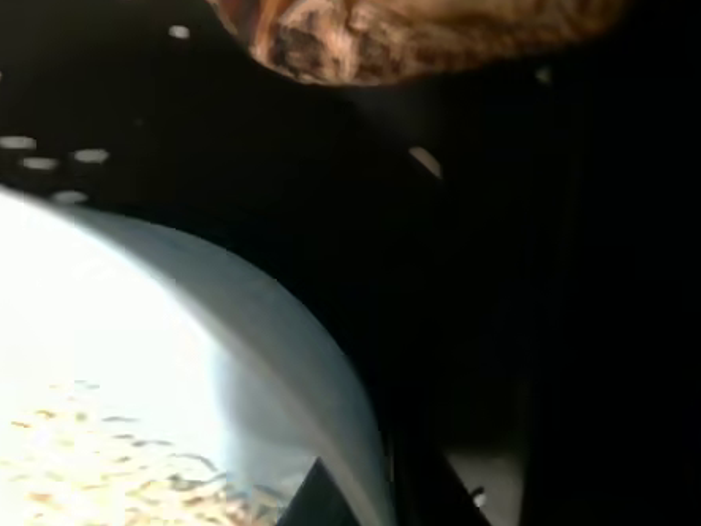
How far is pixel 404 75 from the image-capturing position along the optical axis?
0.071 meters

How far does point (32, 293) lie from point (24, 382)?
2.0 centimetres

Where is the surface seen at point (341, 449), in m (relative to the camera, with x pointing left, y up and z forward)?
(0.001, -0.028, 0.078)

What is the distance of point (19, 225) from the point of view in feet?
0.334

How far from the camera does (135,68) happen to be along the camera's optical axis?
3.71 inches

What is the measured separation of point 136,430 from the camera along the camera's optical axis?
0.109 m

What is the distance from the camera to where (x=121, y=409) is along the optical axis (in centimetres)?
10.8

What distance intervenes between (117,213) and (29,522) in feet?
0.250

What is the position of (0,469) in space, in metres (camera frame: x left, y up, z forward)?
(0.077, -0.046, 0.118)

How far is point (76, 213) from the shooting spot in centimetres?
10.0

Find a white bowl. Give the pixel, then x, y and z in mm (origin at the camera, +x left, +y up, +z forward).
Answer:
[62, 339], at (58, -15, 106)

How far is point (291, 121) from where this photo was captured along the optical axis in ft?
0.298

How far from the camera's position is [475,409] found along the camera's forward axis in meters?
0.095

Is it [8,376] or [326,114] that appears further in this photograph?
[8,376]

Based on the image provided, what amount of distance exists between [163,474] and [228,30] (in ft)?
0.292

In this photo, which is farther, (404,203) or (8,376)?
(8,376)
